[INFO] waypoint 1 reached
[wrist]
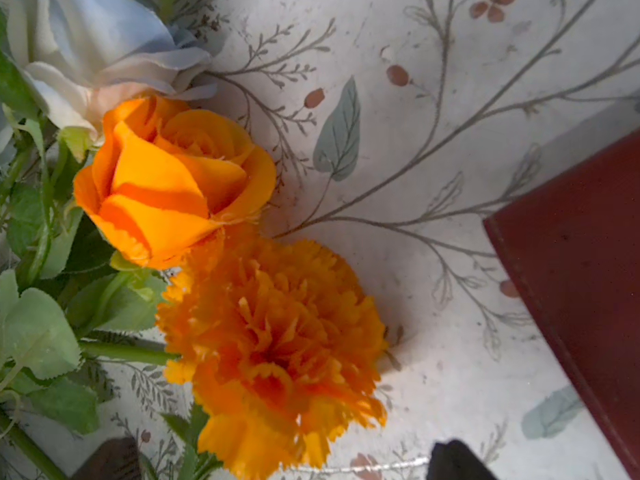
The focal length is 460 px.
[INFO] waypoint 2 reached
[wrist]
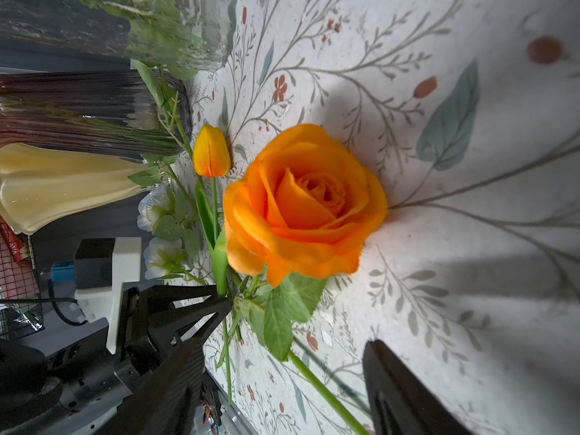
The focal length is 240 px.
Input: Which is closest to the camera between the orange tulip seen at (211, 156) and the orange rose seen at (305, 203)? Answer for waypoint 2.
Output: Looks like the orange rose.
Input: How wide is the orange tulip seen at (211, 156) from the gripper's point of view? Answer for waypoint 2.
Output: Probably around 3.3cm.
